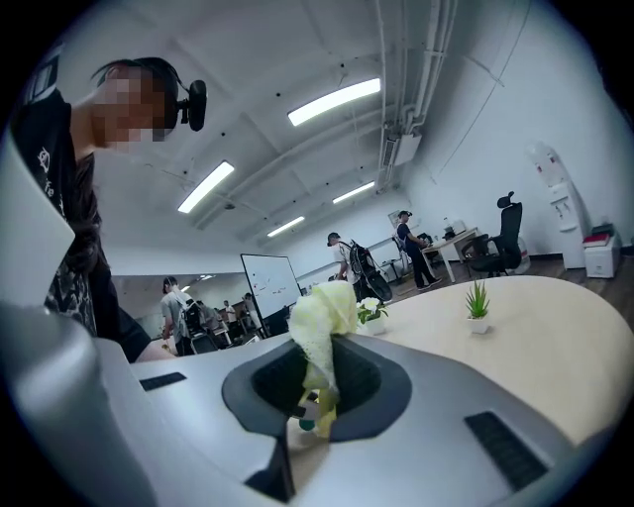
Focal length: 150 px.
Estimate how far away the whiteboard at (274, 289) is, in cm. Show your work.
Physical span ≈ 91.0 cm
Edges: (263, 255), (281, 308)
Apparent span = √((281 − 263)² + (308 − 255)²) = 56 px
Depth = focal length × physical span / apparent span = 150 × 91.0 / 56 = 243.8 cm
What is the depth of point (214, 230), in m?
4.115
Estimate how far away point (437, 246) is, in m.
2.594
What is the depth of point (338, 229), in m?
5.276
